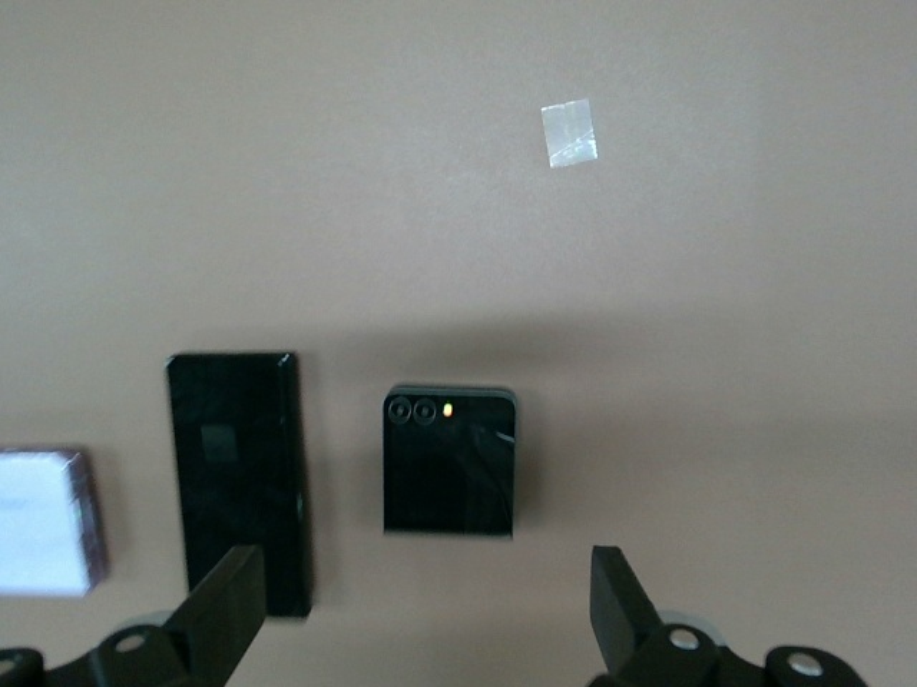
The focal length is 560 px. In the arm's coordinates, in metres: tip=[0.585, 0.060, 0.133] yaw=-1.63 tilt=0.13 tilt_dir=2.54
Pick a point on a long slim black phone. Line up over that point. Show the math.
Long slim black phone: pixel (238, 478)
Spot straight below the gripper: (459, 421)
Offset right in the picture ≈ -0.126 m
Offset up in the picture ≈ -0.038 m
Picture right, in the arm's axes = (cos(yaw), sin(yaw)) = (cos(-1.63), sin(-1.63)) = (-0.059, -0.998)
Picture up, in the arm's axes = (-sin(yaw), cos(yaw)) = (0.998, -0.059)
Move = offset right · picture right + offset up · picture up = -0.126 · (-0.059, -0.998) + (-0.038) · (0.998, -0.059) = (-0.030, 0.128) m
New position = tip + move = (0.585, 0.060) + (-0.030, 0.128) = (0.555, 0.188) m
Distance to move = √((-0.030)² + 0.128²) = 0.131 m
Lined up before moving (within 0.02 m)? 0.131 ≥ 0.02, so no
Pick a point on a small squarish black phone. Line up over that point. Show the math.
Small squarish black phone: pixel (449, 460)
Spot straight below the gripper: (459, 421)
Offset right in the picture ≈ -0.006 m
Offset up in the picture ≈ -0.021 m
Picture right, in the arm's axes = (cos(yaw), sin(yaw)) = (cos(-1.63), sin(-1.63)) = (-0.059, -0.998)
Picture up, in the arm's axes = (-sin(yaw), cos(yaw)) = (0.998, -0.059)
Move = offset right · picture right + offset up · picture up = -0.006 · (-0.059, -0.998) + (-0.021) · (0.998, -0.059) = (-0.021, 0.007) m
New position = tip + move = (0.585, 0.060) + (-0.021, 0.007) = (0.564, 0.067) m
Distance to move = √((-0.021)² + 0.007²) = 0.022 m
Lined up before moving (within 0.02 m)? 0.022 ≥ 0.02, so no
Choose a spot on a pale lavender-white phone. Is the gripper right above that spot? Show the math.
Pale lavender-white phone: pixel (46, 521)
Spot straight below the gripper: (459, 421)
Offset right in the picture ≈ -0.242 m
Offset up in the picture ≈ -0.063 m
Picture right, in the arm's axes = (cos(yaw), sin(yaw)) = (cos(-1.63), sin(-1.63)) = (-0.059, -0.998)
Picture up, in the arm's axes = (-sin(yaw), cos(yaw)) = (0.998, -0.059)
Move = offset right · picture right + offset up · picture up = -0.242 · (-0.059, -0.998) + (-0.063) · (0.998, -0.059) = (-0.049, 0.245) m
New position = tip + move = (0.585, 0.060) + (-0.049, 0.245) = (0.536, 0.305) m
Distance to move = √((-0.049)² + 0.245²) = 0.250 m
Lined up (within 0.02 m)? 0.250 ≥ 0.02, so no
